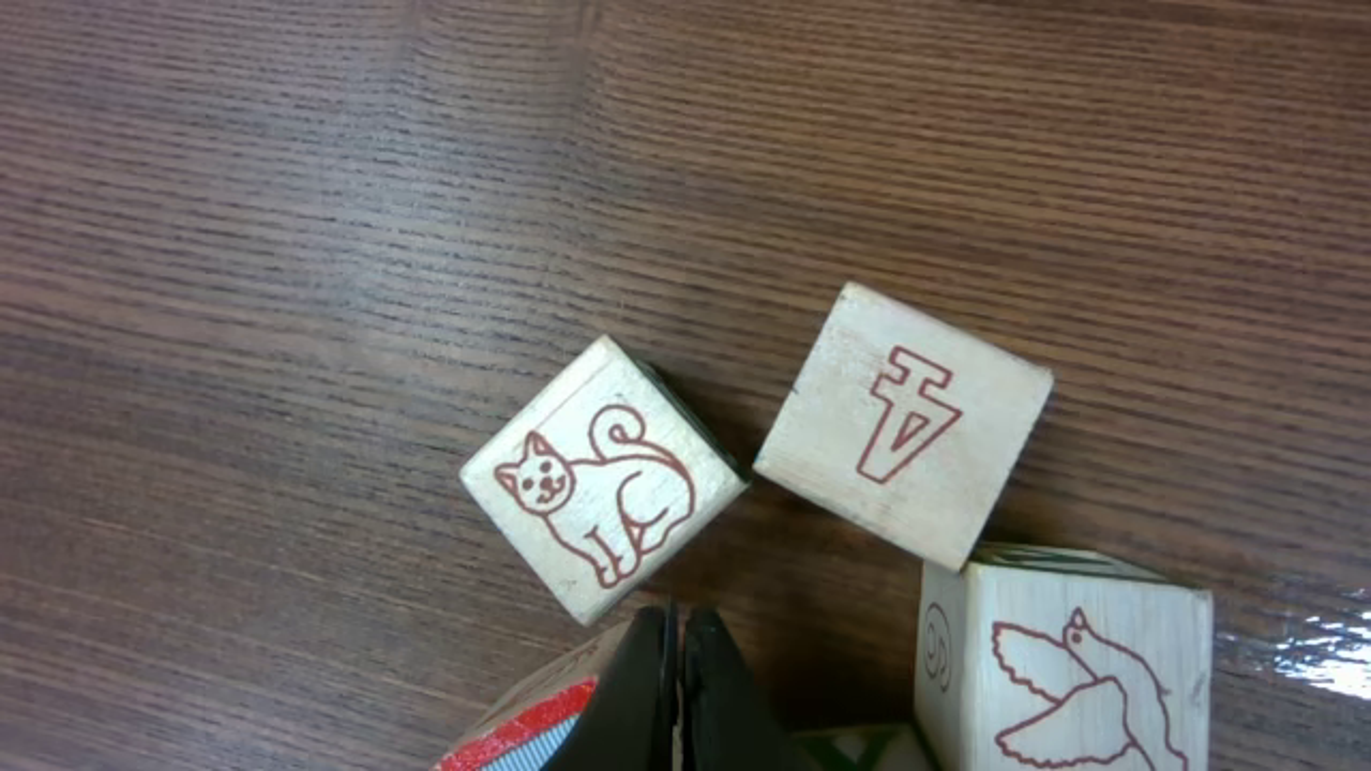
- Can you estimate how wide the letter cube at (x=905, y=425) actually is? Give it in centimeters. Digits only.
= 3.0
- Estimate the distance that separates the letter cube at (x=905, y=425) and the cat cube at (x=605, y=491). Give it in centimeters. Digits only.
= 4.2
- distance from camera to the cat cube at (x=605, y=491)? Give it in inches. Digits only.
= 3.8
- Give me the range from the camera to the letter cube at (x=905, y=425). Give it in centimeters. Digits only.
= 9.2
